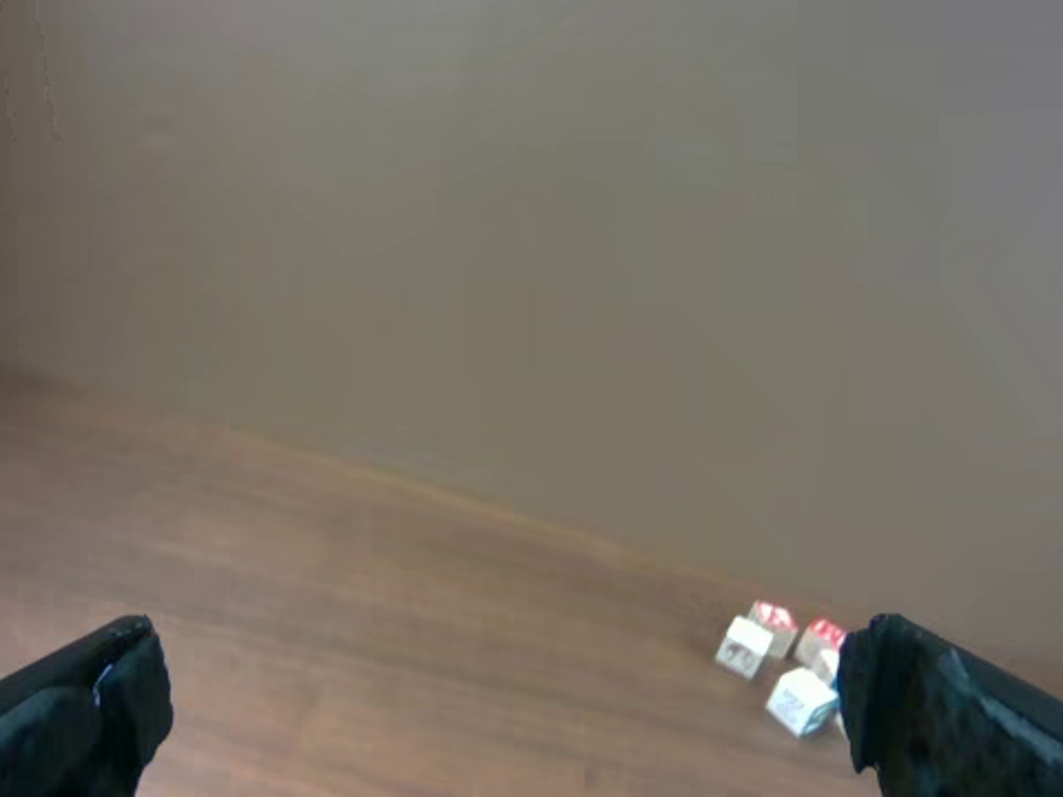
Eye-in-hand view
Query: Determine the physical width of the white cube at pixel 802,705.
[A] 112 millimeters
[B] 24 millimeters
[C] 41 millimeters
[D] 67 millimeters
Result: C
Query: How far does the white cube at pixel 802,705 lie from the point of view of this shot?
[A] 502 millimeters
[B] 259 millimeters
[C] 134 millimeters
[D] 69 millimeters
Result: A
